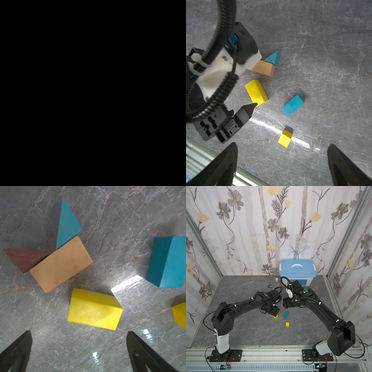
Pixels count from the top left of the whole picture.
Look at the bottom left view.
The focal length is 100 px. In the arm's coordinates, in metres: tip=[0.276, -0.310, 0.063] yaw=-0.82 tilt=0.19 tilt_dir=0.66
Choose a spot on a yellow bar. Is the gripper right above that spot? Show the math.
Yellow bar: at (94, 309)
Going straight down, the gripper lands at: (77, 321)
Offset right in the image ~ 0.017 m
Offset up in the image ~ 0.014 m
Image right, in the arm's axes = (cos(yaw), sin(yaw)) = (cos(-0.82), sin(-0.82)) = (0.682, -0.731)
Image up, in the arm's axes = (-sin(yaw), cos(yaw)) = (0.731, 0.682)
Move = offset right * image right + offset up * image up = 0.017 * (0.682, -0.731) + 0.014 * (0.731, 0.682) = (0.022, -0.003) m
New position = tip + move = (0.276, -0.310) + (0.022, -0.003) = (0.298, -0.313) m
Distance to move = sqrt(0.022**2 + (-0.003)**2) = 0.022 m
Lined up (within 0.02 m)? 0.022 >= 0.02, so no
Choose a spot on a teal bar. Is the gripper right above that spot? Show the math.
Teal bar: at (171, 261)
Going straight down, the gripper lands at: (77, 321)
Offset right in the image ~ 0.094 m
Offset up in the image ~ 0.061 m
Image right, in the arm's axes = (cos(yaw), sin(yaw)) = (cos(-0.82), sin(-0.82)) = (0.682, -0.731)
Image up, in the arm's axes = (-sin(yaw), cos(yaw)) = (0.731, 0.682)
Move = offset right * image right + offset up * image up = 0.094 * (0.682, -0.731) + 0.061 * (0.731, 0.682) = (0.109, -0.027) m
New position = tip + move = (0.276, -0.310) + (0.109, -0.027) = (0.385, -0.337) m
Distance to move = sqrt(0.109**2 + (-0.027)**2) = 0.112 m
Lined up (within 0.02 m)? 0.112 >= 0.02, so no
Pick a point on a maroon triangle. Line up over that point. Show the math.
Maroon triangle: at (25, 259)
Going straight down, the gripper lands at: (77, 321)
Offset right in the image ~ -0.050 m
Offset up in the image ~ 0.064 m
Image right, in the arm's axes = (cos(yaw), sin(yaw)) = (cos(-0.82), sin(-0.82)) = (0.682, -0.731)
Image up, in the arm's axes = (-sin(yaw), cos(yaw)) = (0.731, 0.682)
Move = offset right * image right + offset up * image up = -0.050 * (0.682, -0.731) + 0.064 * (0.731, 0.682) = (0.013, 0.080) m
New position = tip + move = (0.276, -0.310) + (0.013, 0.080) = (0.289, -0.230) m
Distance to move = sqrt(0.013**2 + 0.080**2) = 0.081 m
Lined up before the move (within 0.02 m)? 0.081 >= 0.02, so no
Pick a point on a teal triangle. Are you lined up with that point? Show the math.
Teal triangle: at (67, 225)
Going straight down, the gripper lands at: (77, 321)
Offset right in the image ~ -0.009 m
Offset up in the image ~ 0.092 m
Image right, in the arm's axes = (cos(yaw), sin(yaw)) = (cos(-0.82), sin(-0.82)) = (0.682, -0.731)
Image up, in the arm's axes = (-sin(yaw), cos(yaw)) = (0.731, 0.682)
Move = offset right * image right + offset up * image up = -0.009 * (0.682, -0.731) + 0.092 * (0.731, 0.682) = (0.061, 0.069) m
New position = tip + move = (0.276, -0.310) + (0.061, 0.069) = (0.337, -0.241) m
Distance to move = sqrt(0.061**2 + 0.069**2) = 0.092 m
Lined up (within 0.02 m)? 0.092 >= 0.02, so no
